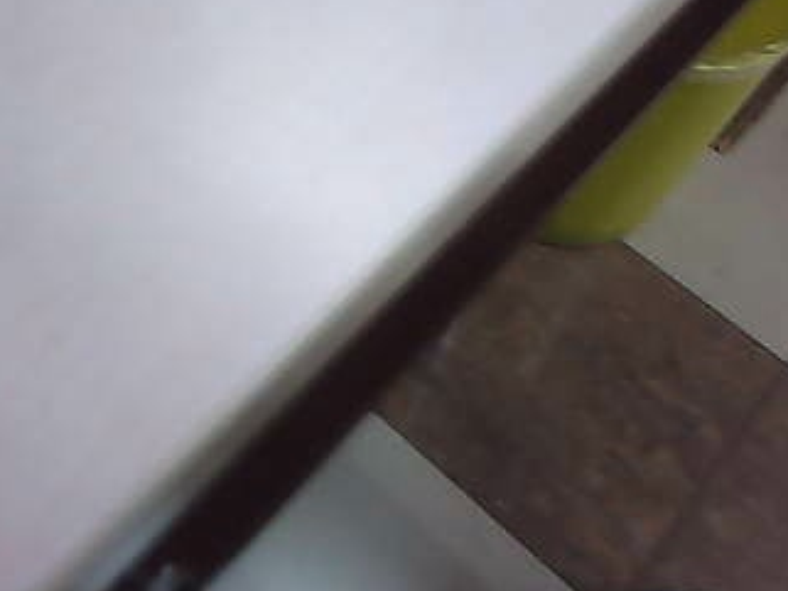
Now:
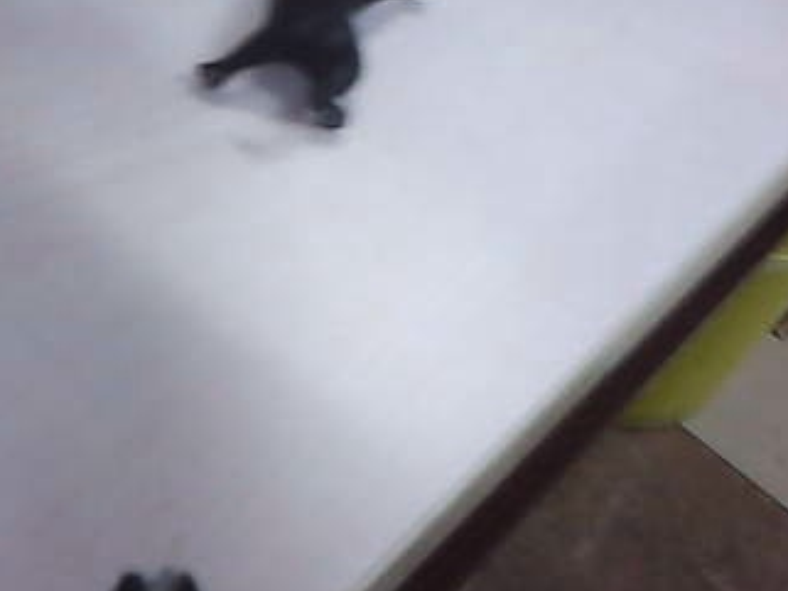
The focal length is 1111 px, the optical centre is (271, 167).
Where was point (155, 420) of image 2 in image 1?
[22, 211]
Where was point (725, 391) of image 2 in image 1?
[666, 207]
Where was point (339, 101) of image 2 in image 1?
out of view
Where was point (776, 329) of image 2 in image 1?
[716, 143]
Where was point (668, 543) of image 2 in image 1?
[609, 354]
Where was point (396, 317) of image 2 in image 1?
[294, 93]
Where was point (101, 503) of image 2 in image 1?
out of view
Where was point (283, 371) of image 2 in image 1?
[167, 154]
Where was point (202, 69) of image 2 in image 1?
out of view
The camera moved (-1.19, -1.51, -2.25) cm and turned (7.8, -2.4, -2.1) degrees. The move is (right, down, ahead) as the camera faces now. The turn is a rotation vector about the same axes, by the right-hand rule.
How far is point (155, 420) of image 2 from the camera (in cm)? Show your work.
Same point in image 1: (22, 211)
Lens distortion: small
Corrected for the turn = (22, 211) rotated by (-7.8, 2.4, 2.1) degrees = (63, 355)
Parallax in x = 63 − 155 = -92 px
Pixels from centre = 63 − 271 = -208 px
Depth = (focal length × move right − pixels from centre × move ahead) ÷ parallax = (1111 × (-1.19) − (-208) × (-2.25)) ÷ (-92) = (-1322.09 − 468) ÷ (-92) = -1790.09 ÷ (-92) = 19.5 cm
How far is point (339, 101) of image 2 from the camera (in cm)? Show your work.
Same point in image 1: out of view, so can't triangulate
Depth by eye ≈ 24.7 cm
